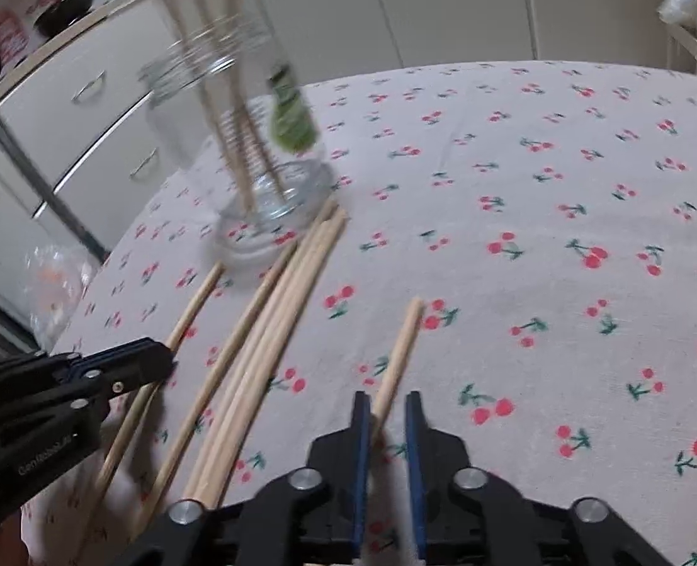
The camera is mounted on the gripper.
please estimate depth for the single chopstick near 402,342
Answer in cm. 14.9 cm.
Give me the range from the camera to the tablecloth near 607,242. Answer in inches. 5.5 in.
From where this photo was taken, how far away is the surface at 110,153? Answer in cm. 101.2 cm.
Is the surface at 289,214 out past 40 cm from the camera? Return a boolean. False
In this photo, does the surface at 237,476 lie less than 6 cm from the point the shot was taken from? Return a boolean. False
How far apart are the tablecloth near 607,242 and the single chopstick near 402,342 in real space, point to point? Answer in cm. 10.0 cm.
